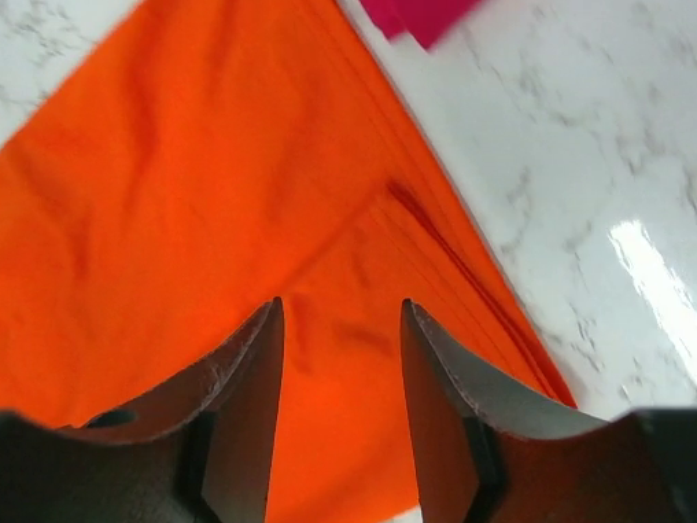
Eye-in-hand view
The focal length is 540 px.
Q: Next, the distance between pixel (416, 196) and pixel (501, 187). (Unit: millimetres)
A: 39 millimetres.
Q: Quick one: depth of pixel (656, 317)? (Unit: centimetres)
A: 22.5 centimetres.
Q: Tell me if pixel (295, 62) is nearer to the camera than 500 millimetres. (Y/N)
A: Y.
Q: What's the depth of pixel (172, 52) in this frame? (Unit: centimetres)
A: 29.7 centimetres.
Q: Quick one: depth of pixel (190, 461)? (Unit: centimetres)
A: 6.3 centimetres.
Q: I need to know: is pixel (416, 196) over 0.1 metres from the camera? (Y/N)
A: Y.
